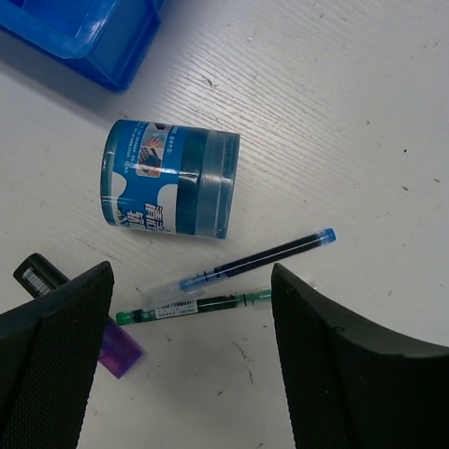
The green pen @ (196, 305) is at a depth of 25.7 cm.
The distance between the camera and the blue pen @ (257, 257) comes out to 25.5 cm.
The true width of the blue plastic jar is 7.0 cm.
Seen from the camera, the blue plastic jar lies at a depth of 19.0 cm.
